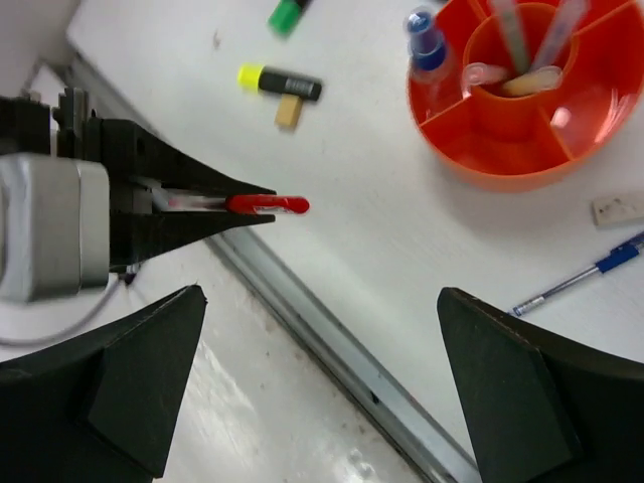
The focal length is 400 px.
Query: As seen in the photo, which lies farther from the camera: pixel (255, 87) or pixel (89, 284)?
Result: Pixel (255, 87).
Query: Can you tell how far pixel (576, 134) is from the camera?
Result: About 312 millimetres.
Query: How far is pixel (584, 213) to pixel (345, 109)?
Result: About 241 millimetres.
Query: If I drew a straight line from pixel (367, 195) to pixel (529, 236), how long would it be?
Result: About 151 millimetres.
